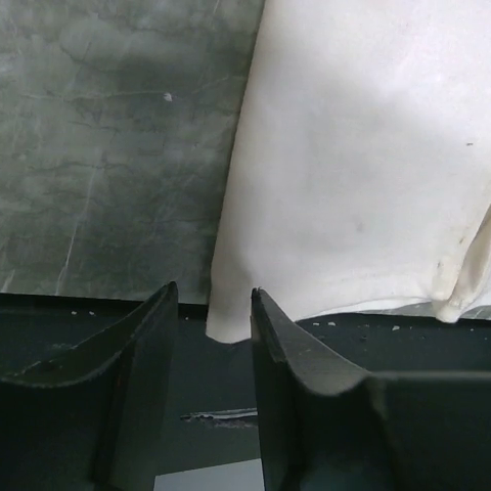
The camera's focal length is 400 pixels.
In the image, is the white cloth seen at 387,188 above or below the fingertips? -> above
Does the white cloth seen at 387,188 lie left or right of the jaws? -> right
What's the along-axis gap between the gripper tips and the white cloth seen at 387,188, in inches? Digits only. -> 1.8
